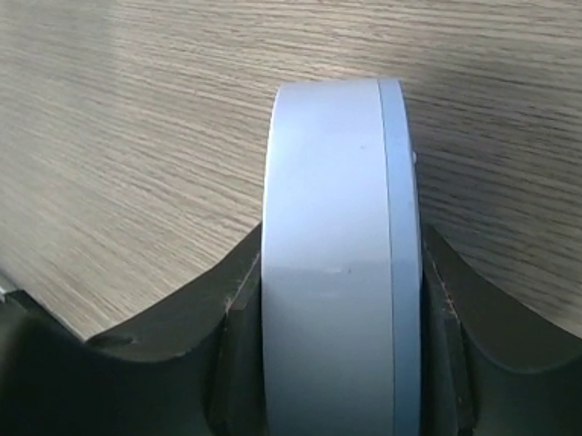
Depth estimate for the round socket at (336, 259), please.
10.3 cm.

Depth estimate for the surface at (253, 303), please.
10.0 cm.

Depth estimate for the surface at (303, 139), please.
11.4 cm.

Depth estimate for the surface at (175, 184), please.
28.9 cm.

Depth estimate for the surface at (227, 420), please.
8.2 cm.

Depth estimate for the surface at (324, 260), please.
10.3 cm.

